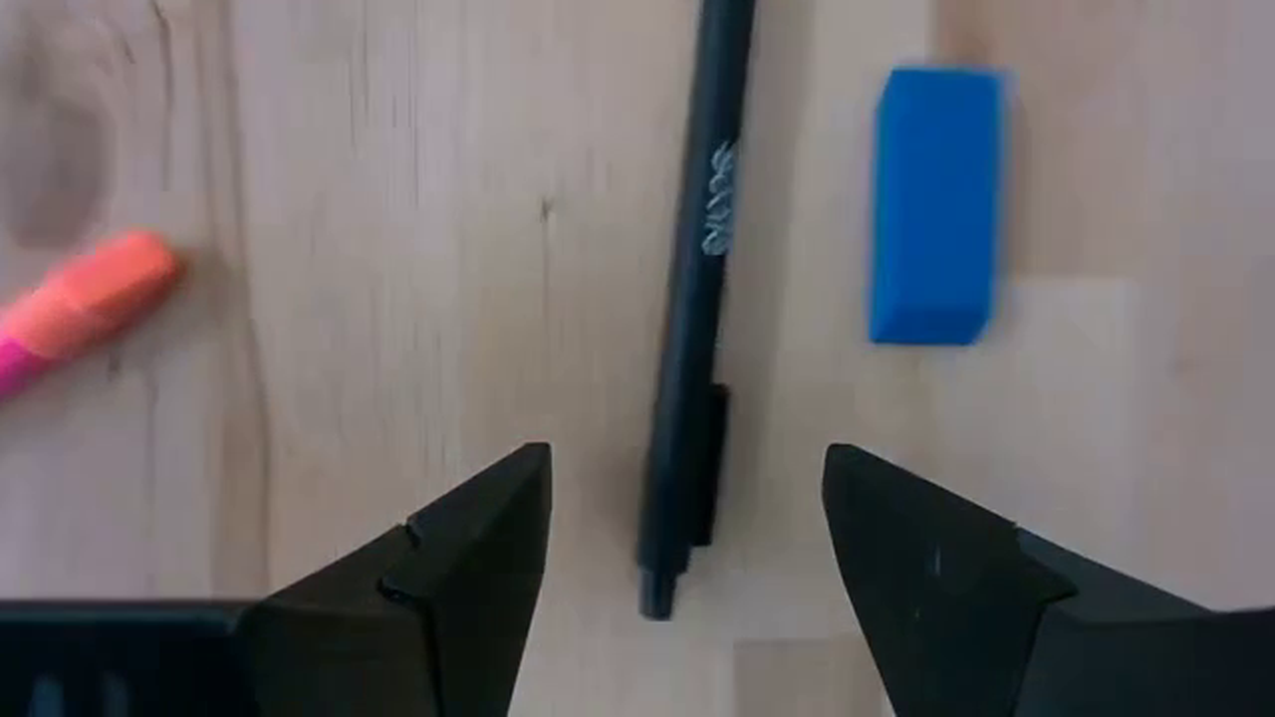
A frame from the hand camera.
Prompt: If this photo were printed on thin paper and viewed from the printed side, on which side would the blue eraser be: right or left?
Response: right

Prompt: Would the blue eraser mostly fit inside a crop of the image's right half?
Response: yes

